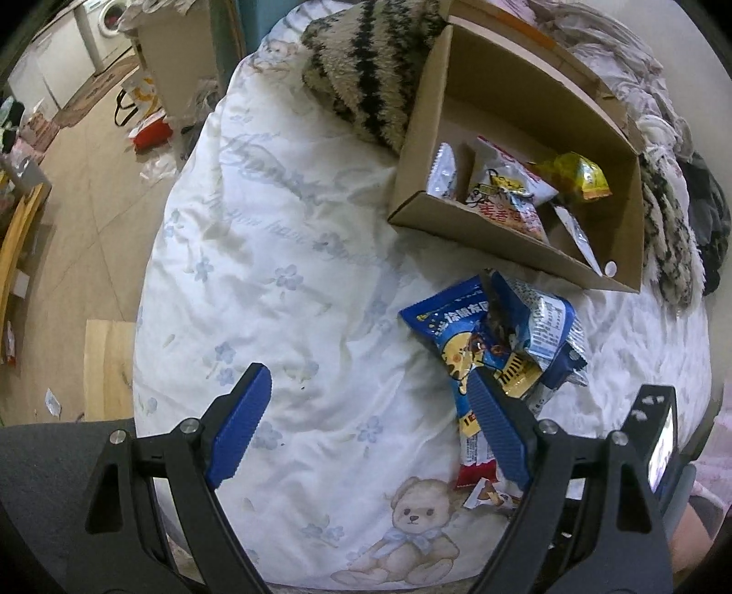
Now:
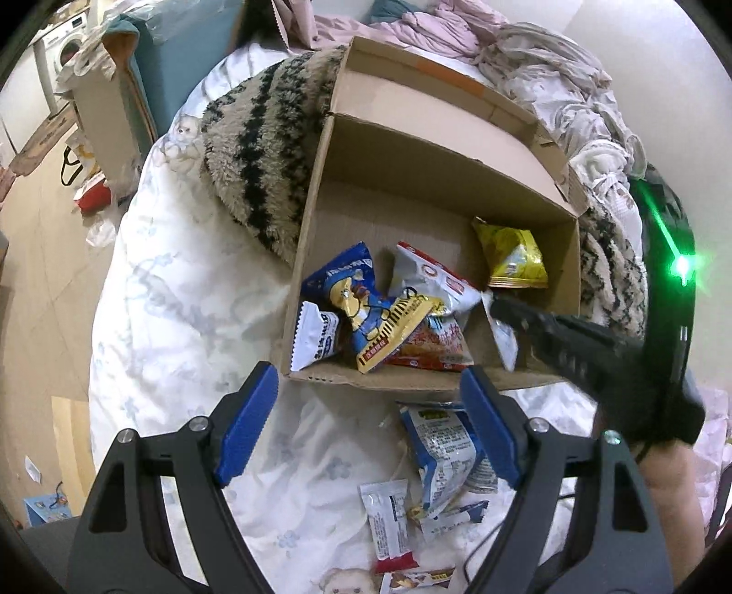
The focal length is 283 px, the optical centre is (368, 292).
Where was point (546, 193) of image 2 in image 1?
[612, 126]
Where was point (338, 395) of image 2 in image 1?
[439, 268]
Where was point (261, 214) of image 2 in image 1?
[374, 100]
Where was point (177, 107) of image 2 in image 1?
[264, 33]
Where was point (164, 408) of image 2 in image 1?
[247, 264]
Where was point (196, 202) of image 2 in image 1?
[294, 99]
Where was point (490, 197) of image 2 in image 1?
[567, 121]
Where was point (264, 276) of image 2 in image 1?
[367, 158]
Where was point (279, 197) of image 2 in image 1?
[392, 88]
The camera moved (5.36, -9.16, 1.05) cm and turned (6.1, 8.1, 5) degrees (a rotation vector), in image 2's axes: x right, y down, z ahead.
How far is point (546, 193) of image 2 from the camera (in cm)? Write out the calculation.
In image 1: (612, 126)
Lens distortion: too large to triangulate
Depth by eye ≈ 23.4 cm
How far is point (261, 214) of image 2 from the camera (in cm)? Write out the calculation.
In image 1: (374, 100)
Lens distortion: too large to triangulate
Depth by eye ≈ 23.7 cm
